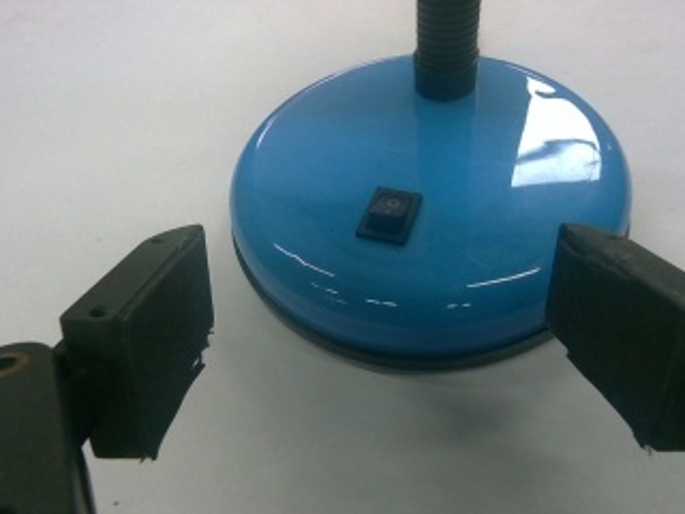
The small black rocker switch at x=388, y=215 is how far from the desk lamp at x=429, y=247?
0.016 meters
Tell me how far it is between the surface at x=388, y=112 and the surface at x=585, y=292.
0.115 meters
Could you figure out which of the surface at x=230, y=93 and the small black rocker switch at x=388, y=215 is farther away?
the surface at x=230, y=93
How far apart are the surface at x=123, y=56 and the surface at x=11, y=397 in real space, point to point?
0.294 meters
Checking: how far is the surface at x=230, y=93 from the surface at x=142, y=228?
0.099 meters
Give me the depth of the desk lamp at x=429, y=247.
0.137 meters
